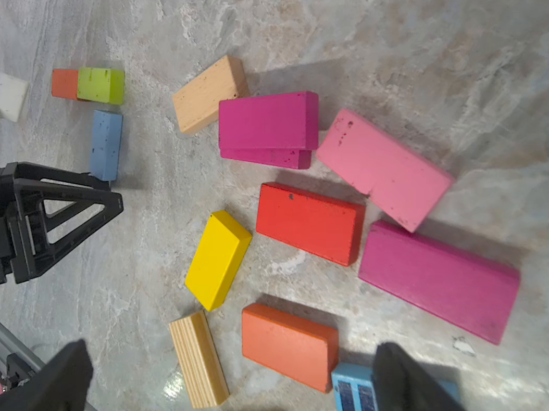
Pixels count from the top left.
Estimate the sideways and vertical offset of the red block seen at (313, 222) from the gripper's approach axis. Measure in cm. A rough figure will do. In the gripper frame, pointing the fingers straight at the red block seen at (313, 222) calls for a shift of 4 centimeters to the right and 3 centimeters down.
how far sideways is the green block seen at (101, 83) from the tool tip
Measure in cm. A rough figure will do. Estimate: 13 centimeters to the left.
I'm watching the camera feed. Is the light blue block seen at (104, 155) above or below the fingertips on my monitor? In the photo, the light blue block seen at (104, 155) is above the fingertips.
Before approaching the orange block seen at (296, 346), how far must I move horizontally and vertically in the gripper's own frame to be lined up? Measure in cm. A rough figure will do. To line the gripper up with the orange block seen at (296, 346) in its own frame, it should move 3 centimeters to the right and 9 centimeters down.
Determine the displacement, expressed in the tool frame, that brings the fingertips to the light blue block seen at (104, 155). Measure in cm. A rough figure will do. Move the gripper 13 centimeters to the left, 5 centimeters down and 24 centimeters forward.
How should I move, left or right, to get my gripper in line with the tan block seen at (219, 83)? Left, judging by the image.
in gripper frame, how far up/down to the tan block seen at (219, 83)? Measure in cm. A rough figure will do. For the arm to point straight at the tan block seen at (219, 83), its up/down shift in the gripper's own frame is 3 centimeters up.
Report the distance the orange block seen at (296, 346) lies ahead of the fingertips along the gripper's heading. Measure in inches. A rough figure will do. Roughly 3 inches.
